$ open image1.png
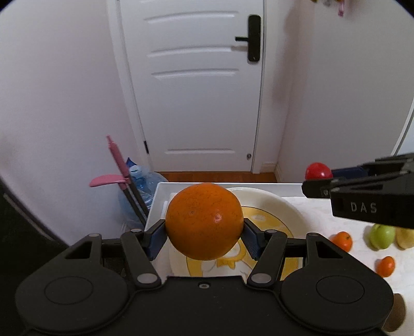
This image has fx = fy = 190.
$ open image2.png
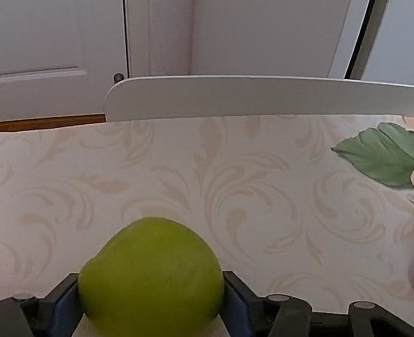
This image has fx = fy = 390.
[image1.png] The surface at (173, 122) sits 1192 millimeters from the camera.
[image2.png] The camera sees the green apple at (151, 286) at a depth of 117 millimeters.
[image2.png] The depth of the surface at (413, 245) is 199 millimeters.
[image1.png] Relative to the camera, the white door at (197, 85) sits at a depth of 1014 millimeters.
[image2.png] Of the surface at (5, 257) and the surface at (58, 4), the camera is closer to the surface at (5, 257).
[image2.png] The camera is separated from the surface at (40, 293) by 161 millimeters.
